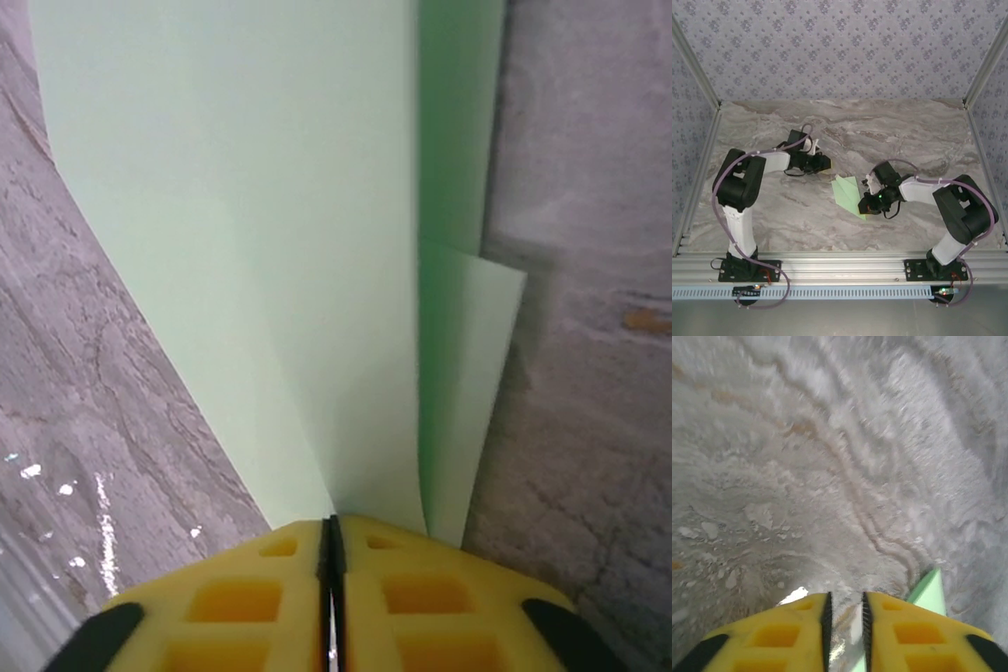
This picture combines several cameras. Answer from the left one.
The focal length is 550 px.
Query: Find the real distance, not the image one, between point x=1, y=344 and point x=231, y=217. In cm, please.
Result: 12.8 cm.
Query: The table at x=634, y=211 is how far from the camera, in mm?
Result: 52 mm.
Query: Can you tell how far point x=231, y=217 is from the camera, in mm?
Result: 87 mm.
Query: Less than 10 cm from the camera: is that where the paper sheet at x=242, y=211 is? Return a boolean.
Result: True
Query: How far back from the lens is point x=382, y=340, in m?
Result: 0.075 m.
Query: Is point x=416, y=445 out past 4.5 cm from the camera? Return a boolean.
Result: True
